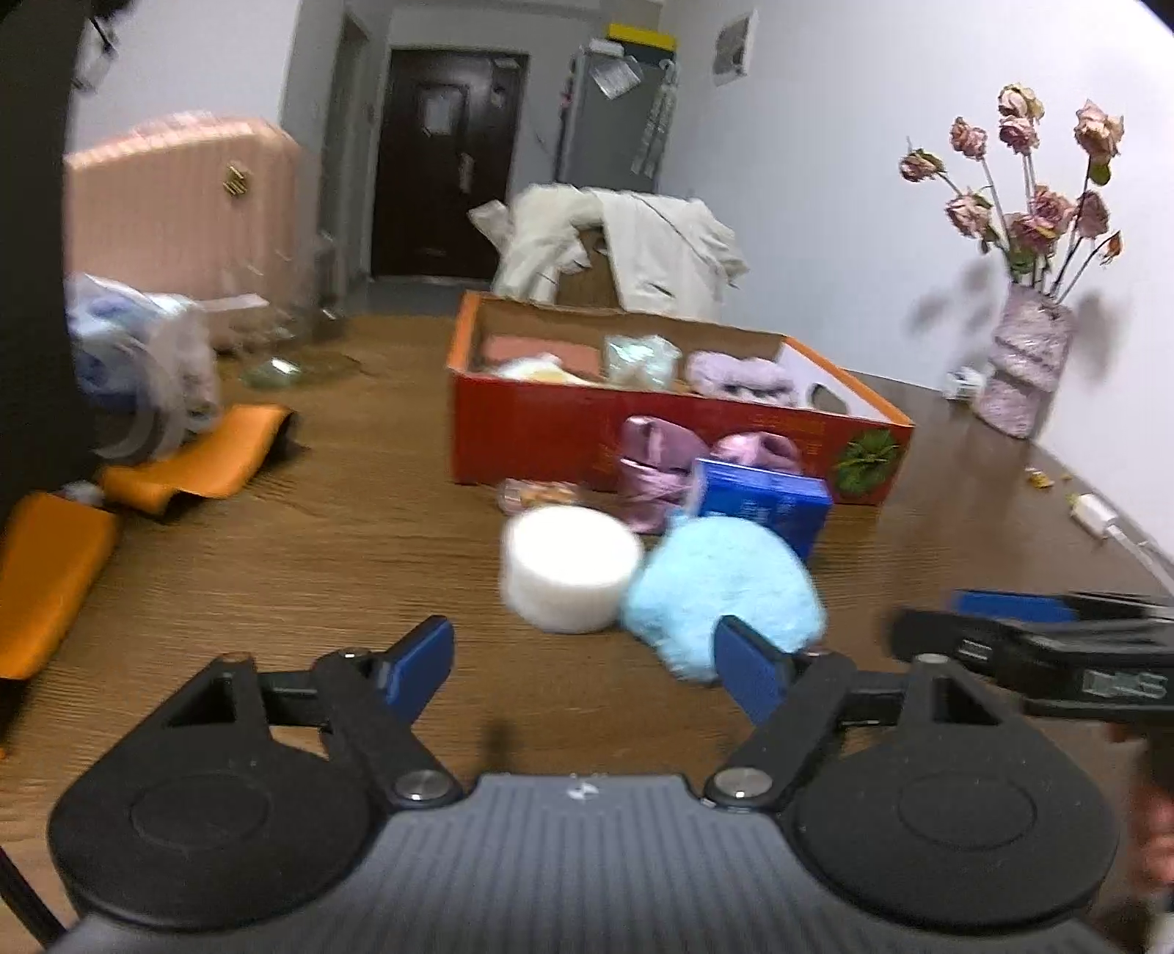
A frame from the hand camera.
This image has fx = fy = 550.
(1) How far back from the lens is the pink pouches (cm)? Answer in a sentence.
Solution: In camera coordinates, the pink pouches has a depth of 29.2 centimetres.
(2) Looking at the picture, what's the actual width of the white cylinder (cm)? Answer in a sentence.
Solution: The white cylinder is approximately 6.0 centimetres in width.
